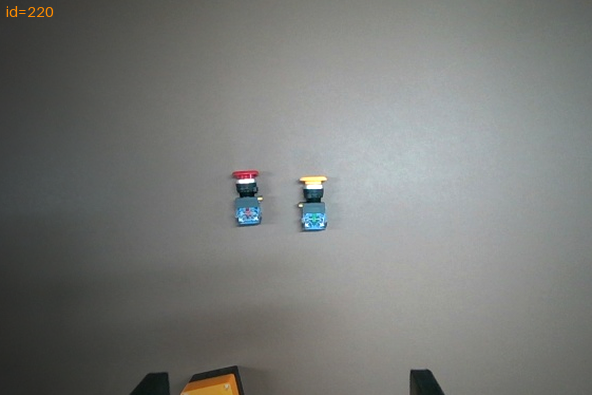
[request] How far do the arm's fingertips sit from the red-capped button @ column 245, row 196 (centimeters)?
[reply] 44.9cm
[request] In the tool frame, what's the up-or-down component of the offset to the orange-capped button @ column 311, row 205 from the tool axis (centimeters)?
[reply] up 4.5cm
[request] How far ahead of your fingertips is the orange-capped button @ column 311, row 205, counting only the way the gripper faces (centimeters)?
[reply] 42.8cm
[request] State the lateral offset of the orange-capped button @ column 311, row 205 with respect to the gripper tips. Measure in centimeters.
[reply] right 0.7cm
